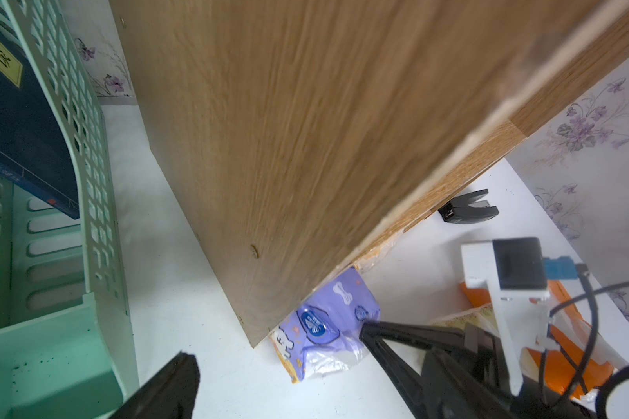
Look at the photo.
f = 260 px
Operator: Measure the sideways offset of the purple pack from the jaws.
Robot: Something like 0.2 cm to the right.
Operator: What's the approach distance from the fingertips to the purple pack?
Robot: Around 9.3 cm to go.
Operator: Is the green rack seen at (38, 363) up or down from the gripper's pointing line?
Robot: Shift down.
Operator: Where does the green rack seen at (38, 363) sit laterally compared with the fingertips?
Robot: Roughly 22.5 cm to the left.
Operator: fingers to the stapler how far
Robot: It's 42.4 cm.
